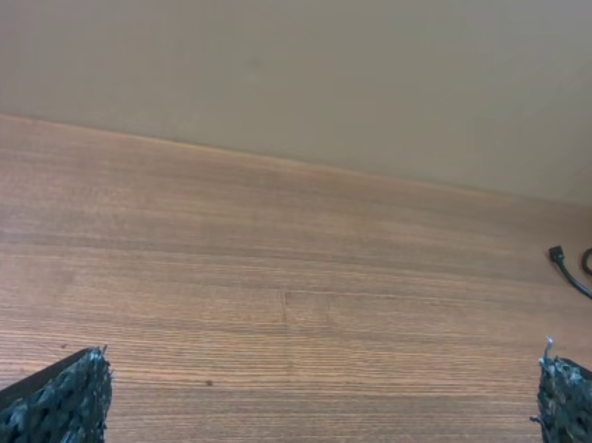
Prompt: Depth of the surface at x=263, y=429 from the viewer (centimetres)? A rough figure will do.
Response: 28

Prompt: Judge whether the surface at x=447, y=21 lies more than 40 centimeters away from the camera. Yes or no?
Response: yes

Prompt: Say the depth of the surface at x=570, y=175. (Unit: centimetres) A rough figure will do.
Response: 69

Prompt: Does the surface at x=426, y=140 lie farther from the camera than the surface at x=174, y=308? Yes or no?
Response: yes

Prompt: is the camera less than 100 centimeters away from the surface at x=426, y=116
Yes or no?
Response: yes

